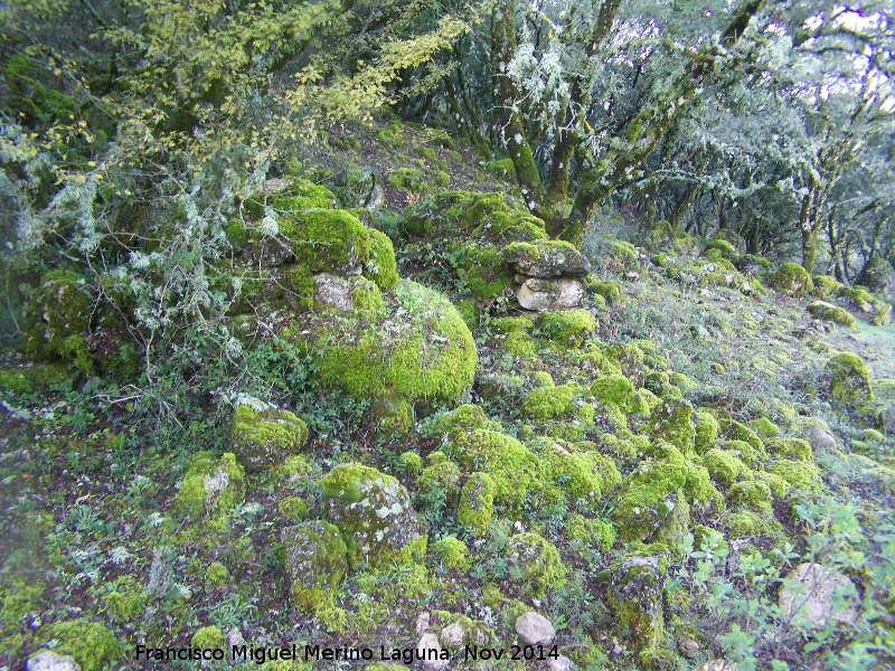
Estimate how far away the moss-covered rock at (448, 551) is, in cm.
371.5
